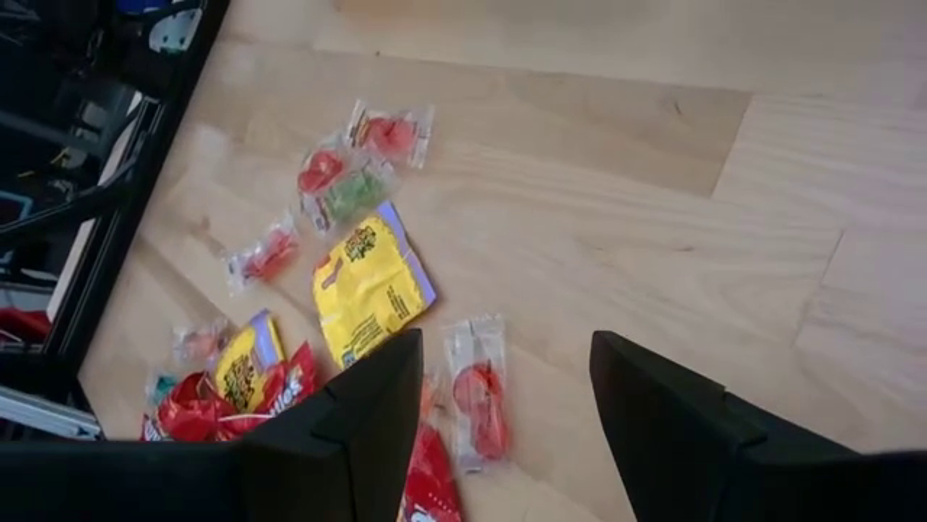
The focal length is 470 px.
L/R offset to the yellow candy packet at pixel (371,284) (centimeters; positive means left)	6.6
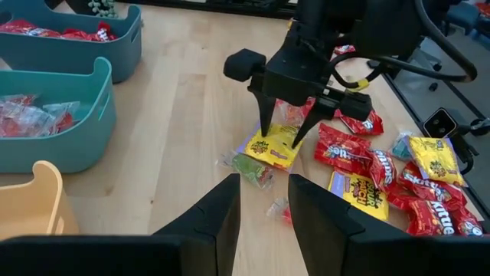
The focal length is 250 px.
L/R offset to the yellow bin at pixel (36,213) (centimeters; positive means left)	21.6
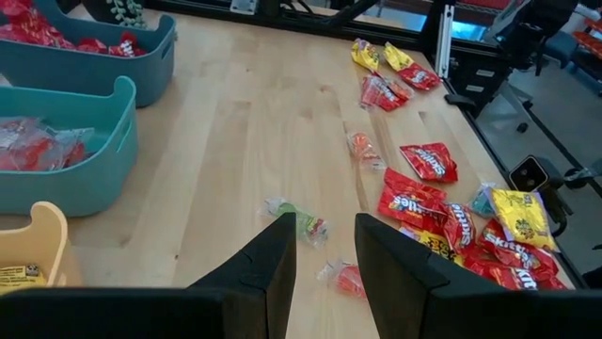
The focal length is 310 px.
L/R offset to the red candy packet at pixel (427,156) (centimeters; positive means left)	-16.2
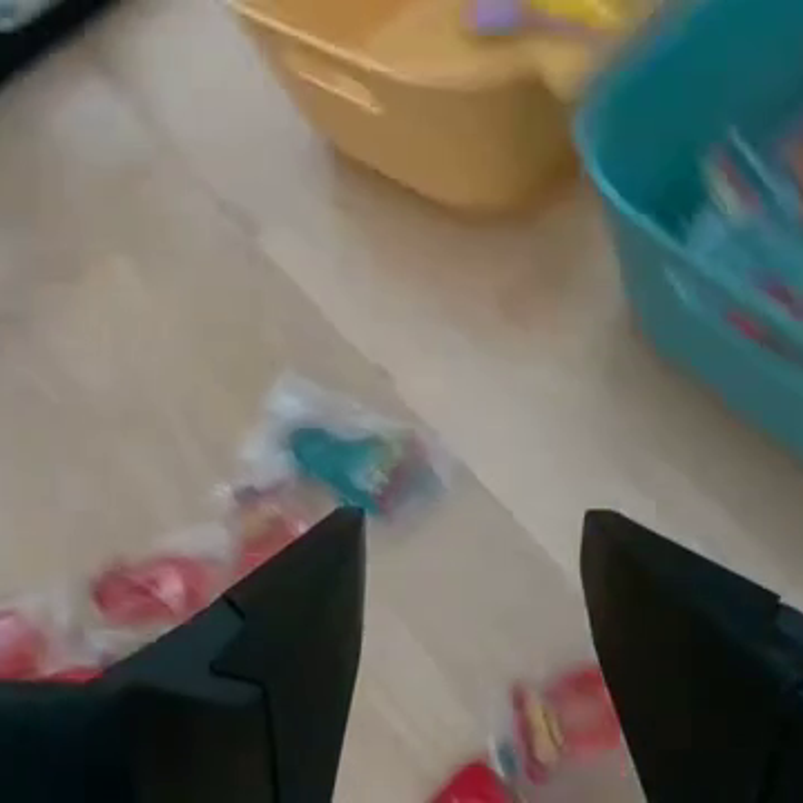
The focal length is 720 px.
L/R offset to the yellow bin at pixel (422,97) (centimeters; count left as positive)	0.6
